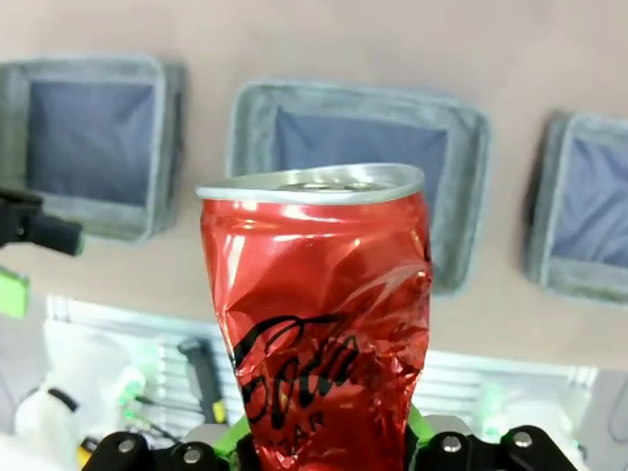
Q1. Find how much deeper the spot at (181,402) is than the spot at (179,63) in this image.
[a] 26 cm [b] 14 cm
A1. a

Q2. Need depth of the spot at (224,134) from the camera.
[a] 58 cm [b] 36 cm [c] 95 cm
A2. a

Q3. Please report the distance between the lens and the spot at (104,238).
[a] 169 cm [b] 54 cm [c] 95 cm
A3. b

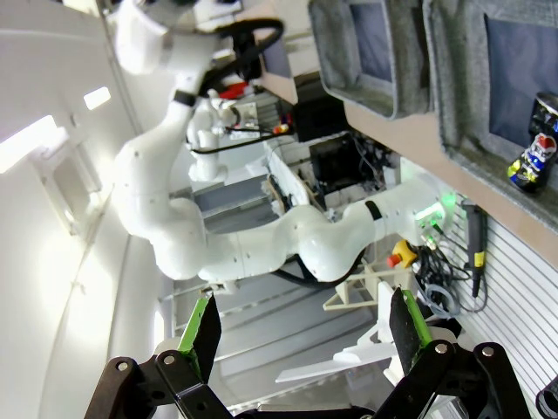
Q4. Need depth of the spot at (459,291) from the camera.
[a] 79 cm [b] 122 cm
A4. a

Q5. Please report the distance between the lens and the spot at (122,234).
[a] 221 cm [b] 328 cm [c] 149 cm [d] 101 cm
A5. b

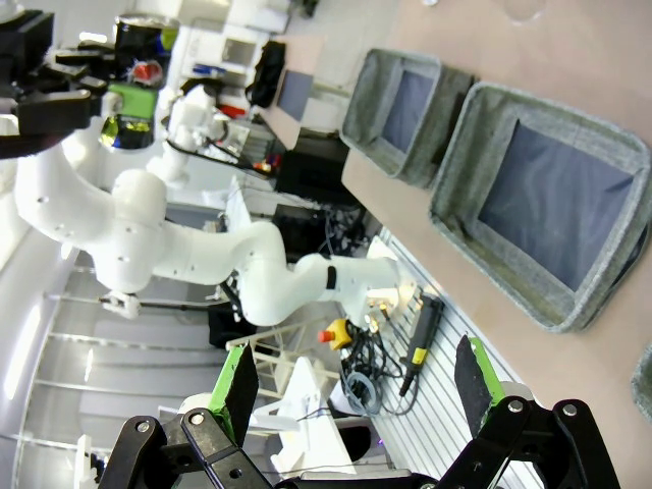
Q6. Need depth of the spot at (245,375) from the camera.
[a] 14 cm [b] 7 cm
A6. a

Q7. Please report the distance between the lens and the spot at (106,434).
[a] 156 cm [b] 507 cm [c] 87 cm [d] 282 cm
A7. d

